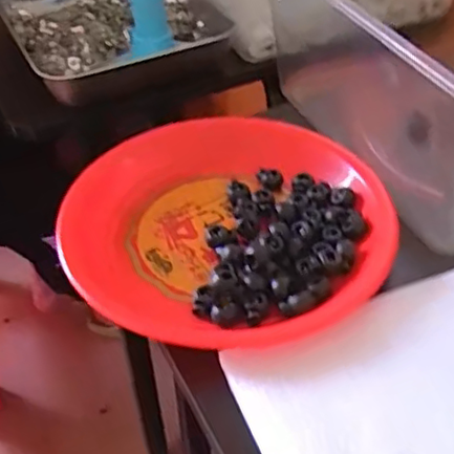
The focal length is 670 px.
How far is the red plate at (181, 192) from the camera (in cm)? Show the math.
Opposite edges: (56, 232), (399, 232)
Physical size ≈ 24.3 cm
Size in the image = 399 - 56 = 343 px
Distance = focal length * physical size / size in the image = 670 * 24.3 / 343 = 47.5 cm
